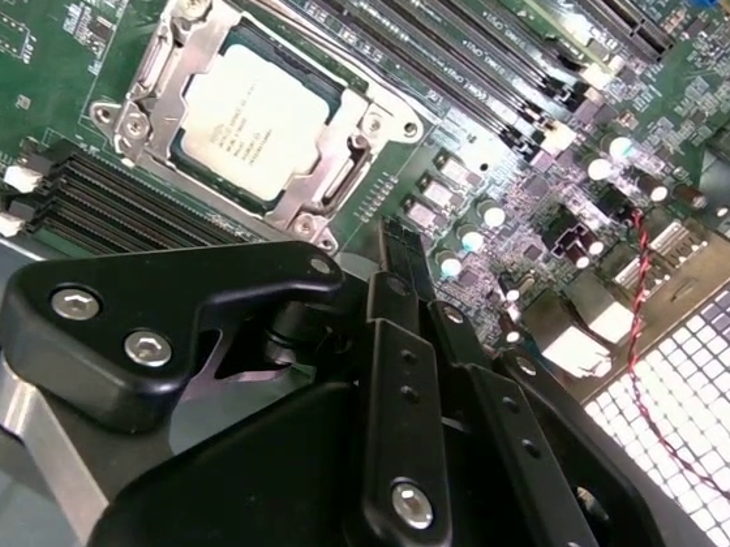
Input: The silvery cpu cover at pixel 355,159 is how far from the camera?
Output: 18.8cm from the camera.
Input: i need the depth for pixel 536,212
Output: The depth is 20.6cm.
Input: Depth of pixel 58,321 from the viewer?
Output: The depth is 6.8cm.
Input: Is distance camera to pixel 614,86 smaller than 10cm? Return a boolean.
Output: False
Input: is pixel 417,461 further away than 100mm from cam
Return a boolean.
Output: False
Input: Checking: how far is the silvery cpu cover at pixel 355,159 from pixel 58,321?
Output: It's about 13.5cm.
